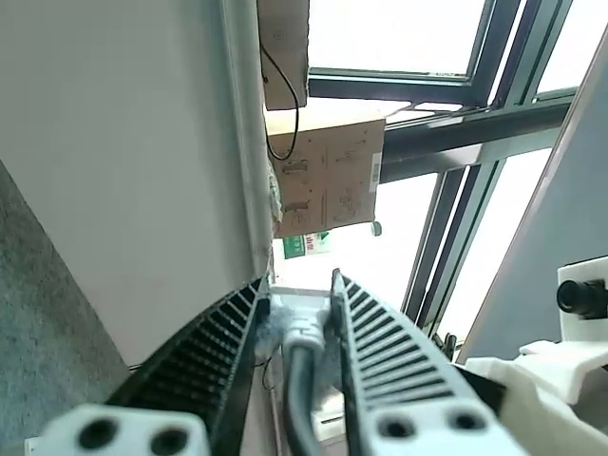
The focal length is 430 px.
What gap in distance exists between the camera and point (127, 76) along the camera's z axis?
39.9cm

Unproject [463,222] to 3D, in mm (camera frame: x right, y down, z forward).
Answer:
(514, -17, 1390)

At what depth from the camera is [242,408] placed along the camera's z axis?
0.326 feet

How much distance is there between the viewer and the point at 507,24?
888mm

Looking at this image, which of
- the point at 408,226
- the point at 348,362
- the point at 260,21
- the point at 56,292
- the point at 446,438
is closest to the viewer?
the point at 446,438

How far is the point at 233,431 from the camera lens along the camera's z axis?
9.0 centimetres

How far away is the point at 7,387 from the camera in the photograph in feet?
1.137

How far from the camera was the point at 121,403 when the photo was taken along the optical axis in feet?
0.261

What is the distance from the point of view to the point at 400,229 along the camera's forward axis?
140.9 centimetres

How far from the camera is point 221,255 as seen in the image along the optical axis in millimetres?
614

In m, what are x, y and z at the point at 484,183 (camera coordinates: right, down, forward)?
(0.533, -0.131, 1.275)

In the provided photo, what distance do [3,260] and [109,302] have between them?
274mm

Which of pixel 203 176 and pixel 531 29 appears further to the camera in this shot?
pixel 531 29

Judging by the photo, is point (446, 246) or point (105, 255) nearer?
point (105, 255)

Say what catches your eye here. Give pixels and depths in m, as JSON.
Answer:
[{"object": "white two-prong plug", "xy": [302, 328], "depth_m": 0.119}]

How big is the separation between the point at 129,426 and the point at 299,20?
0.401 metres

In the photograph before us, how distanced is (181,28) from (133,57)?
0.171 ft
